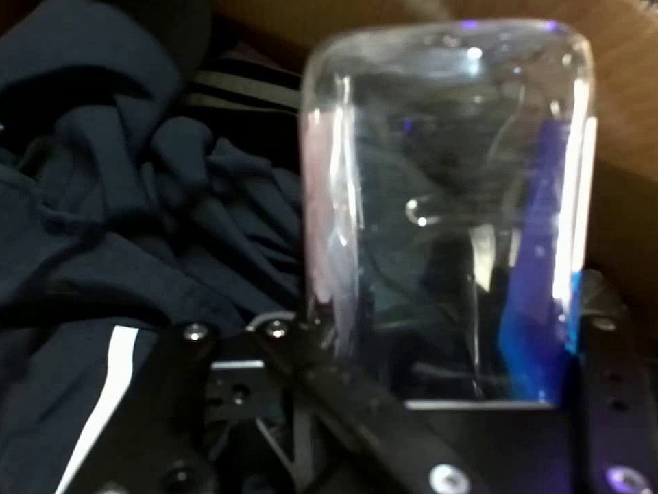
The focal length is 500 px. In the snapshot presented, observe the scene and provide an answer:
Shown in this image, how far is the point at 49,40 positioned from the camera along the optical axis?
0.232 metres

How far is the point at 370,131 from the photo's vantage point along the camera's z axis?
149 mm

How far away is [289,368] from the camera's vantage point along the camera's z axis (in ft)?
0.330

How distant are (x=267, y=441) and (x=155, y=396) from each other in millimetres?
24

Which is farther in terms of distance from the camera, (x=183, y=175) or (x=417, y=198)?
(x=183, y=175)

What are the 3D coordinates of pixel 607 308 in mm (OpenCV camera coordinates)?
(76, 17, 137)

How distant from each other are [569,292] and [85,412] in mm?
174

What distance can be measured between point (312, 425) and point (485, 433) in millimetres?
32

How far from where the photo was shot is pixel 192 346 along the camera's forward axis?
0.373 feet

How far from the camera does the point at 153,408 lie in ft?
0.306

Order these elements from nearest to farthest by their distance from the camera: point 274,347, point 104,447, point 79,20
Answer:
point 104,447 → point 274,347 → point 79,20

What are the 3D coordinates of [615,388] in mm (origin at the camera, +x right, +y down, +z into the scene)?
(53, 26, 94)

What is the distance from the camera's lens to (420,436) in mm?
78

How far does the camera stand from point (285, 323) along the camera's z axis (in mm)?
121

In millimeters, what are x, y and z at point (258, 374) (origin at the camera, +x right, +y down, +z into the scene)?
(-15, 27, 105)

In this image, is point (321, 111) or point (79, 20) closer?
point (321, 111)

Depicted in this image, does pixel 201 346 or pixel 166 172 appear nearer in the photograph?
pixel 201 346

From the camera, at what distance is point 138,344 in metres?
0.207

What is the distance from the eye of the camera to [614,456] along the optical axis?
2.95 inches

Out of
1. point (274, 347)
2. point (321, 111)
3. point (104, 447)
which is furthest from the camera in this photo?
point (321, 111)

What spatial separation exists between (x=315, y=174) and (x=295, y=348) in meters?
0.057

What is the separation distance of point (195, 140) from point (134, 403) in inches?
7.03

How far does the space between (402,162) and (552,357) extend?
69 millimetres
